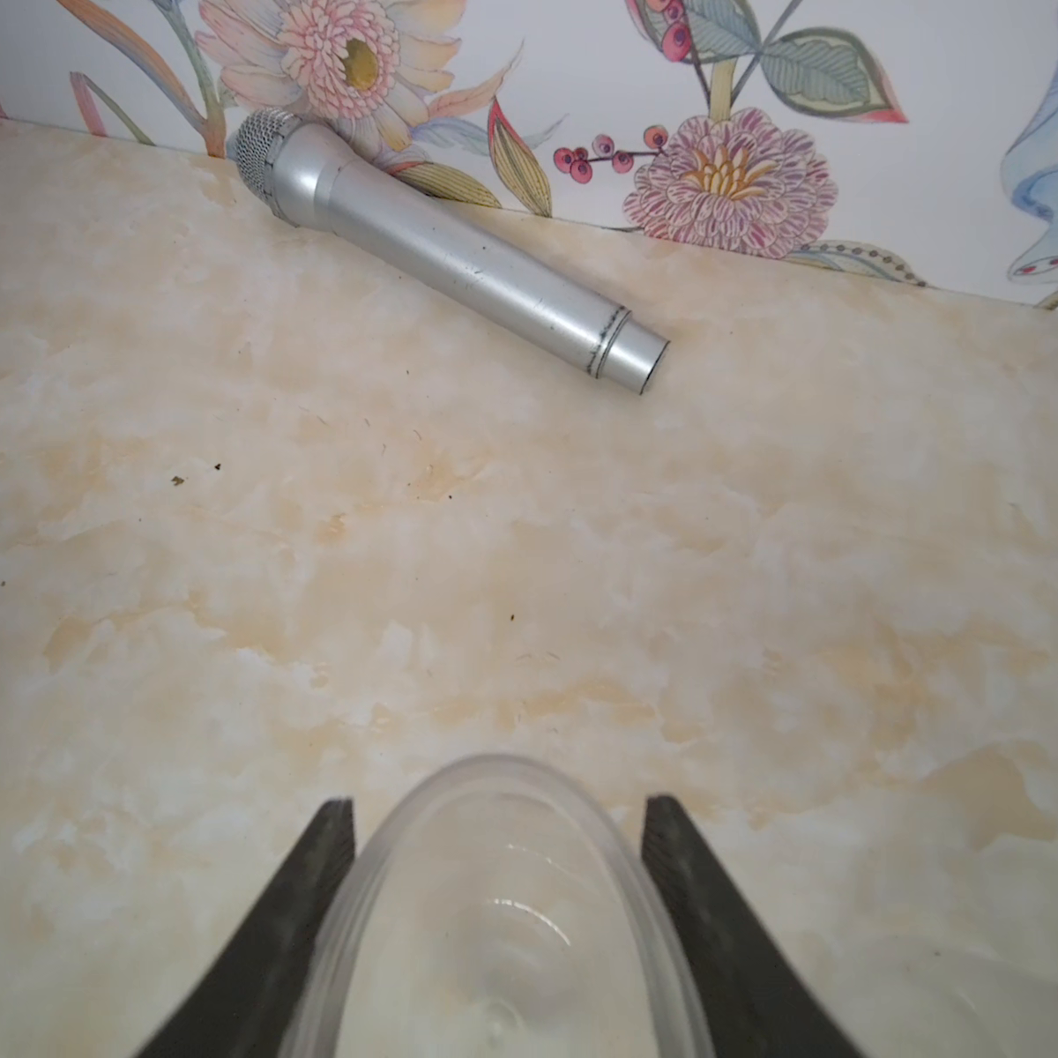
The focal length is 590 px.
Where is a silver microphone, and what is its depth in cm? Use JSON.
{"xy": [311, 178], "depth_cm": 28.2}
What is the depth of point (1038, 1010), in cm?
18.1
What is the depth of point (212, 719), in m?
0.226
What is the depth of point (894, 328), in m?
0.278
